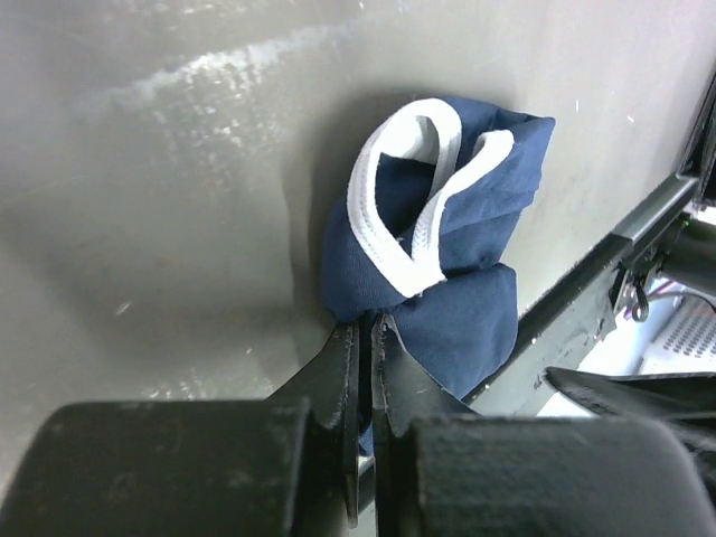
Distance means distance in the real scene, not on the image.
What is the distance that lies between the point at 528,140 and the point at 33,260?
0.131m

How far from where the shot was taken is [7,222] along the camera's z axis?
75 mm

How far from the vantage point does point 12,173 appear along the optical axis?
0.072 m

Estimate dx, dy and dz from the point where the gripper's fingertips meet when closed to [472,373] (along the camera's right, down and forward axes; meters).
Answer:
(0.041, 0.021, 0.019)

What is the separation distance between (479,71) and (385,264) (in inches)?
3.00

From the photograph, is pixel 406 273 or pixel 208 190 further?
pixel 406 273

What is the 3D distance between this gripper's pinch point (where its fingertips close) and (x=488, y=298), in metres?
0.048

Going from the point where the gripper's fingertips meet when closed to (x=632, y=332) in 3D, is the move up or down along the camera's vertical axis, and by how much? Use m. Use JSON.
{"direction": "down", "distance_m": 0.062}

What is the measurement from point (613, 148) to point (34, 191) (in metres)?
0.277

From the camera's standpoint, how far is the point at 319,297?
0.137 m

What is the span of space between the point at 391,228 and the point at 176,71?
69 millimetres

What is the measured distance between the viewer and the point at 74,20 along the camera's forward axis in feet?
0.227

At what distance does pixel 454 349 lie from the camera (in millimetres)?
160

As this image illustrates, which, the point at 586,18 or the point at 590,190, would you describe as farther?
the point at 590,190

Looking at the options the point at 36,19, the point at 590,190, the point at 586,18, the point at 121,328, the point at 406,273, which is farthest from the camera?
the point at 590,190

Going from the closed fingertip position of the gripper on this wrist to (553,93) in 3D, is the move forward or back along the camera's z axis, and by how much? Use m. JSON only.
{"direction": "forward", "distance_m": 0.031}

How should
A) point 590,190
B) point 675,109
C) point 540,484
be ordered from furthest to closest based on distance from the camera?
1. point 675,109
2. point 590,190
3. point 540,484

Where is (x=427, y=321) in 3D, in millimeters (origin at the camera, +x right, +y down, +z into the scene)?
(22, 18, 152)

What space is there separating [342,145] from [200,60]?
43 millimetres

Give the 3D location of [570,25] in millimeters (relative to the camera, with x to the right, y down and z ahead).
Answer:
(79, -94, 166)

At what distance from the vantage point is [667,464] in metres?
0.031

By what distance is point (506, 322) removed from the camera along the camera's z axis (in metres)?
0.176

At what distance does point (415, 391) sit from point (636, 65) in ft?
0.759

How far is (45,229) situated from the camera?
79 mm

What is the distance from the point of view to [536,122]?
0.140 meters

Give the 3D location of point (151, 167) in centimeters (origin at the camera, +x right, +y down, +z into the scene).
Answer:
(-4.2, -2.0, 8.7)

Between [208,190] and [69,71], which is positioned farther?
[208,190]
